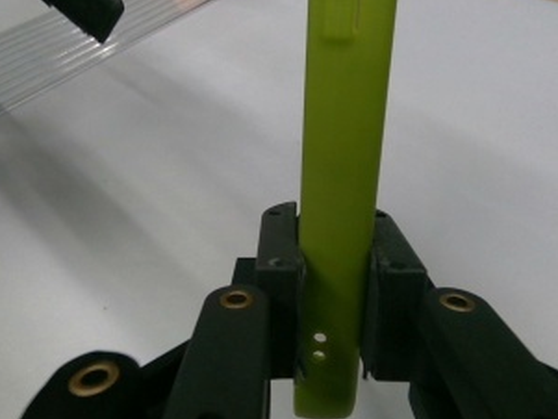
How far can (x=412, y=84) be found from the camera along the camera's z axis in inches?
9.86

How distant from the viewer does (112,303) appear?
17.1 centimetres

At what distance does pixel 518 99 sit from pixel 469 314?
0.723 ft

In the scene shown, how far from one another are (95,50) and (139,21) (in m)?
0.05

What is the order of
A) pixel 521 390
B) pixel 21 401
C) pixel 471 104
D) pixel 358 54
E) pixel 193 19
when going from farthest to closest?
1. pixel 193 19
2. pixel 471 104
3. pixel 21 401
4. pixel 358 54
5. pixel 521 390

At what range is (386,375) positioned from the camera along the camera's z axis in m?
0.08

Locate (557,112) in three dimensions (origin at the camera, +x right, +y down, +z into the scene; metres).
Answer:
(0.160, -0.056, 0.227)

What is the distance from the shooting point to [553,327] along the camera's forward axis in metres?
0.15

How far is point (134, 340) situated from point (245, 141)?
4.65 inches

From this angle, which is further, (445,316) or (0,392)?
(0,392)

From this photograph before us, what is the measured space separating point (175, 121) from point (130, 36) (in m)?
0.11

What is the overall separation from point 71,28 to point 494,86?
1.022 feet

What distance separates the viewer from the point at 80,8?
0.17 meters

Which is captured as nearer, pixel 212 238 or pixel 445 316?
pixel 445 316

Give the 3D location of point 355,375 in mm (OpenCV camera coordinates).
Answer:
(17, 37, 89)

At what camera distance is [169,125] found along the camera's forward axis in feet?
0.79

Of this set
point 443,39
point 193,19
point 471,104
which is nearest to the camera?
point 471,104

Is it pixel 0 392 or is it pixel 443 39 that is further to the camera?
pixel 443 39

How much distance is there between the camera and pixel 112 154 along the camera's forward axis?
8.92 inches

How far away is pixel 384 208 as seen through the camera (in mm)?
193

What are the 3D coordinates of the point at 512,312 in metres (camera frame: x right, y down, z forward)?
(0.093, 0.041, 0.159)

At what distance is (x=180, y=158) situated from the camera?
221 mm

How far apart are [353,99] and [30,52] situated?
31.6cm
